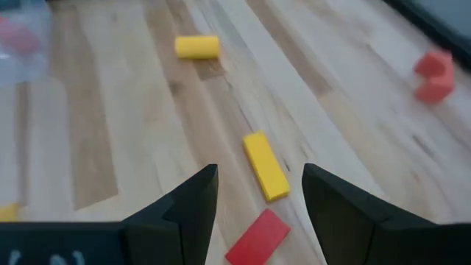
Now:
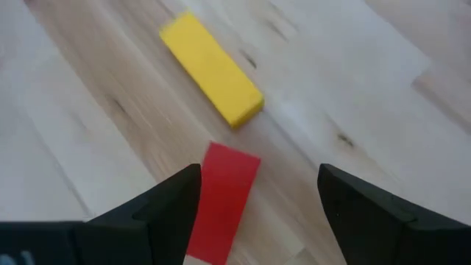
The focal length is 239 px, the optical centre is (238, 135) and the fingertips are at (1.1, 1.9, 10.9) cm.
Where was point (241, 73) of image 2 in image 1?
[282, 173]
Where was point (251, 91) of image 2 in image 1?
[285, 184]
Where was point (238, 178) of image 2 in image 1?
[270, 233]
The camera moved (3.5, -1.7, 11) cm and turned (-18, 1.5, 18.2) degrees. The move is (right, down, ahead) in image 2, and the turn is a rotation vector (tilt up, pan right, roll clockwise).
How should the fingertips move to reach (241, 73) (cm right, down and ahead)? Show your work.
In image 1: (282, 173)
Lens distortion: small
Corrected for the turn = (282, 173) rotated by (18, -1.5, -18.2) degrees = (274, 84)
Parallax in x = 274 - 241 = 33 px
Pixels from centre = 274 - 238 = 36 px
Depth = (focal length · move right - pixels from centre · move ahead) / parallax = (239 · 3.5 - 36 · 11) / 33 = (836.5 - 396) / 33 = 440.5 / 33 = 13.3 cm
Right of the camera = (x - centre x) · depth / focal length = (241 - 238) · 13.3 / 239 = 0.2 cm
Down from the camera = (y - centre y) · depth / focal length = (73 - 135) · 13.3 / 239 = -3.5 cm
From the fingertips = (right, down, depth) - fingertips = (0.2, -3.5, 13.3) - (1.1, 1.9, 10.9) = (-0.9, -5.4, 2.4) cm
Would closing now pinch that exact spot? no
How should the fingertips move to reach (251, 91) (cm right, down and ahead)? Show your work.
In image 1: (285, 184)
Lens distortion: small
Corrected for the turn = (285, 184) rotated by (18, -1.5, -18.2) degrees = (279, 93)
Parallax in x = 279 - 251 = 28 px
Pixels from centre = 279 - 238 = 41 px
Depth = (focal length · move right - pixels from centre · move ahead) / parallax = (239 · 3.5 - 41 · 11) / 28 = (836.5 - 451) / 28 = 385.5 / 28 = 13.8 cm
Right of the camera = (x - centre x) · depth / focal length = (251 - 238) · 13.8 / 239 = 0.8 cm
Down from the camera = (y - centre y) · depth / focal length = (91 - 135) · 13.8 / 239 = -2.5 cm
From the fingertips = (right, down, depth) - fingertips = (0.8, -2.5, 13.8) - (1.1, 1.9, 10.9) = (-0.3, -4.4, 2.9) cm
Would closing now pinch that exact spot? no
